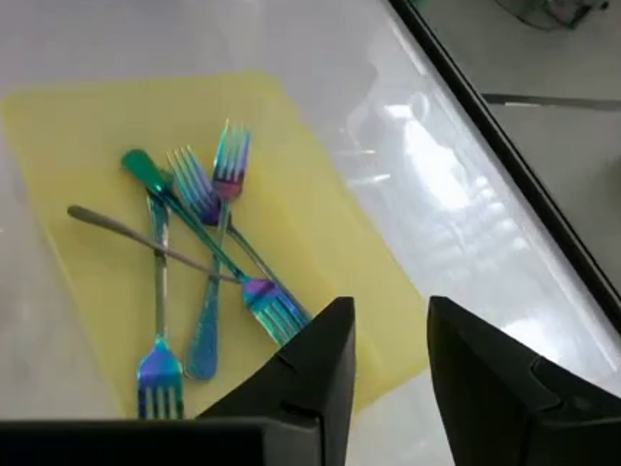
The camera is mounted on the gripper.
| camera range to point [349, 159] | 0.457 m. |
| distance from camera to point [16, 203] | 0.324 m. |
| nearest to cam (point [221, 230]|point [332, 421]) | Point [332, 421]. |
| closer: point [409, 301] or point [601, 148] | Point [409, 301]. |
| point [573, 289] camera range | 0.459 m. |
